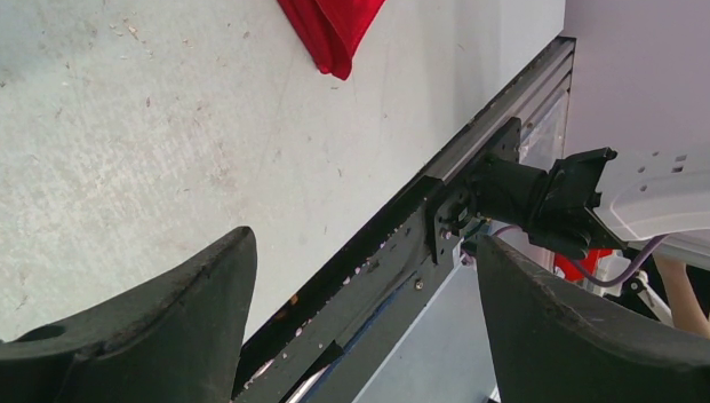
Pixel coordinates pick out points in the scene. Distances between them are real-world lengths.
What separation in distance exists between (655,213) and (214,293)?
361mm

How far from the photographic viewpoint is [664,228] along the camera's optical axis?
0.371 metres

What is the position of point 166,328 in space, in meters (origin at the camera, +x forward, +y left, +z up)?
(0.086, 0.033, -0.022)

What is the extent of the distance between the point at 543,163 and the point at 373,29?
463 mm

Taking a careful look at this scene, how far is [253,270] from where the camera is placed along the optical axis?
14.8cm

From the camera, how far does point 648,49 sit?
0.625m

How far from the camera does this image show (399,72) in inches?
14.04

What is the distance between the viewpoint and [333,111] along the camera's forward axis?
1.020 ft

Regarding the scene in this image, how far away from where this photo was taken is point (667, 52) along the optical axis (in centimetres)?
61.4

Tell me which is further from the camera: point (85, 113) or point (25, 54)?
point (85, 113)

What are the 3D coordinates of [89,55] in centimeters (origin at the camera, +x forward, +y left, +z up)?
(18.8, 10.1, 5.6)

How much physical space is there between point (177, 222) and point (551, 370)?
19.6 centimetres

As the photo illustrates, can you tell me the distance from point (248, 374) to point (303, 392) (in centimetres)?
6.5

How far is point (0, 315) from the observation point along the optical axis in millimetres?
190

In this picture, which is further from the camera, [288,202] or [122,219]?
[288,202]

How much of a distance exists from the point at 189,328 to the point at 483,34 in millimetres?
423

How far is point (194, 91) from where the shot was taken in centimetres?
22.8

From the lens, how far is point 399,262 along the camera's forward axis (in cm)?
43.0

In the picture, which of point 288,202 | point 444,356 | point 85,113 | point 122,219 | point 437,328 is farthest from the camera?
point 444,356

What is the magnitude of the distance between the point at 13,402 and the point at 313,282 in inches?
11.99

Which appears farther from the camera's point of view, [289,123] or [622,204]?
[622,204]

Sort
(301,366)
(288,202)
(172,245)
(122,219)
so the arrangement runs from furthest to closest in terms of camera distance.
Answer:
(301,366), (288,202), (172,245), (122,219)

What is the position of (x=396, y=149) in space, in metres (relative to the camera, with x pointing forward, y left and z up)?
(0.381, -0.032, 0.041)
